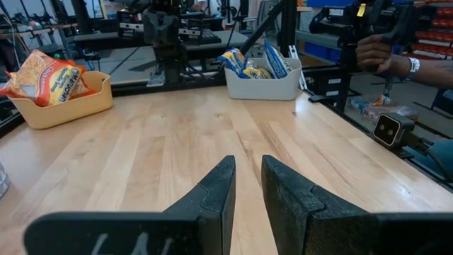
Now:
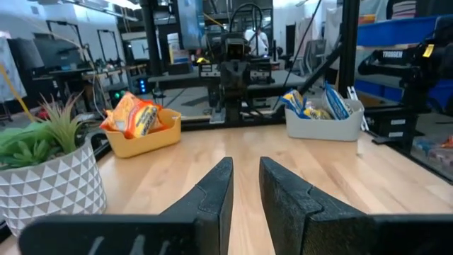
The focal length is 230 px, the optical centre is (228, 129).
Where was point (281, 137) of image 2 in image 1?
[222, 99]
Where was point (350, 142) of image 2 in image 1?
[289, 101]
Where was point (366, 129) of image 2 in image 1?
[304, 88]
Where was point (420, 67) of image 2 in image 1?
[353, 26]
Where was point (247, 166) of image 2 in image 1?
[182, 130]
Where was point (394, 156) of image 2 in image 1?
[326, 113]
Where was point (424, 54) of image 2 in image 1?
[358, 14]
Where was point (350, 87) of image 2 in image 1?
[291, 46]
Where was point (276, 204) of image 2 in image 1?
on the gripper
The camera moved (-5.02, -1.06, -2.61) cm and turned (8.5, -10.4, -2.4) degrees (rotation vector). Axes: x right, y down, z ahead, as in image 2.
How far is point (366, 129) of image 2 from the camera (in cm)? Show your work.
Same point in image 1: (304, 88)
Lens distortion: small
With the camera's turn undone = (304, 88) rotated by (-8.5, 10.4, 2.4) degrees = (353, 125)
Disparity in x = 353 - 366 = -13 px
Pixels from centre = 353 - 228 = 125 px
Depth = (focal length * move right - pixels from centre * move ahead) / disparity = (230 * (-5.02) - 125 * (-2.61)) / (-13) = (-1154.6 - (-326.25)) / (-13) = -828.35 / (-13) = 63.7 cm
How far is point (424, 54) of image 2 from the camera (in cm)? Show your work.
Same point in image 1: (358, 14)
Lens distortion: small
With the camera's turn undone = (358, 14) rotated by (-8.5, 10.4, 2.4) degrees = (414, 49)
Disparity in x = 414 - 424 = -10 px
Pixels from centre = 414 - 228 = 186 px
Depth = (focal length * move right - pixels from centre * move ahead) / disparity = (230 * (-5.02) - 186 * (-2.61)) / (-10) = (-1154.6 - (-485.46)) / (-10) = -669.14 / (-10) = 66.9 cm
